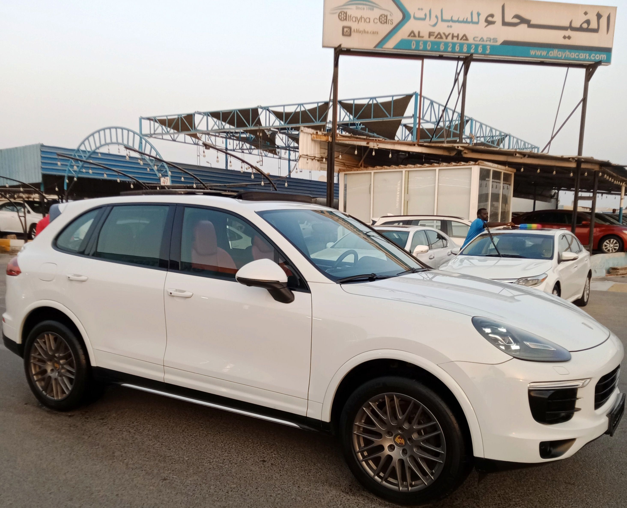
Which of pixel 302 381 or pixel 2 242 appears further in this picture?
pixel 2 242

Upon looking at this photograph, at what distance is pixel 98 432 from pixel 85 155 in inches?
1314

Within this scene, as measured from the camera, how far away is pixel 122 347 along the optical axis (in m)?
3.49

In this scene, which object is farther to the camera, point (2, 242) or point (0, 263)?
point (2, 242)

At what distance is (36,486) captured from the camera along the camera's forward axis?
9.16 feet

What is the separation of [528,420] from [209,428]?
229 cm

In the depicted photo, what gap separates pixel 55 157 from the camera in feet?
104

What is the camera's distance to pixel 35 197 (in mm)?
30719

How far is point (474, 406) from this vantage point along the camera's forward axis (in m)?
2.35

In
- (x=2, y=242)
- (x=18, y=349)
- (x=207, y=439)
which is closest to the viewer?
(x=207, y=439)

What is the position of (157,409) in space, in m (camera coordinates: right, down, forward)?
(-1.30, 1.30, 3.95)

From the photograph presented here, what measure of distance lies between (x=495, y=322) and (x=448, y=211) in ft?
47.3

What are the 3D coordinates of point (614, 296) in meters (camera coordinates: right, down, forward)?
(6.52, 0.93, 10.24)

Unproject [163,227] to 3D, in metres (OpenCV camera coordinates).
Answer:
(-1.11, -0.19, 3.51)

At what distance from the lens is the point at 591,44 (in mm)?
16344

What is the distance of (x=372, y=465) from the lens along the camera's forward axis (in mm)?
2689

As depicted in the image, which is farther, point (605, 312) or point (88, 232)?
point (605, 312)

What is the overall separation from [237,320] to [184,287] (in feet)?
1.63

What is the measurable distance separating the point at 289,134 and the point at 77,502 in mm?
30828

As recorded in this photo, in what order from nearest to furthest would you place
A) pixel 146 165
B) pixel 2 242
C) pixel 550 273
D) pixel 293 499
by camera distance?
pixel 293 499
pixel 550 273
pixel 2 242
pixel 146 165

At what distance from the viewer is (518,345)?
7.88 ft

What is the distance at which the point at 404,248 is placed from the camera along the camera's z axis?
29.2 feet

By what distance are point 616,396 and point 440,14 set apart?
16.3m
